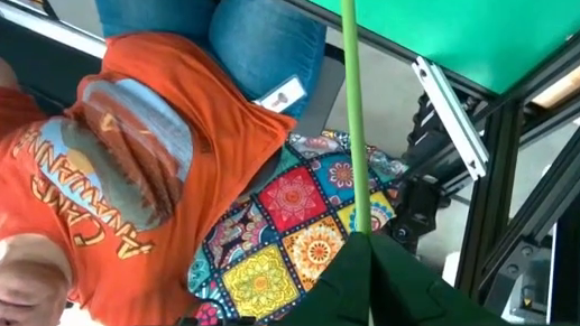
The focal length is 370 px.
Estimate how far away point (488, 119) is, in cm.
46.0
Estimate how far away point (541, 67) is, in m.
0.392
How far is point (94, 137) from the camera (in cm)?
72.6
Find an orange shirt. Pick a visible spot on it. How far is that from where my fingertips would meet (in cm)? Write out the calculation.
Where the fingertips would meet: at (371, 246), depth ≈ 10.9 cm
Orange shirt: at (116, 178), depth ≈ 72.3 cm
Forward = object depth − fingertip depth = 72.3 − 10.9 = 61.4 cm
Right of the fingertips ≈ -45.0 cm
Down from the fingertips ≈ -3.0 cm
Total distance = √(forward² + right² + down²) = √(61.4² + (-45.0)² + (-3.0)²) = 76.2 cm
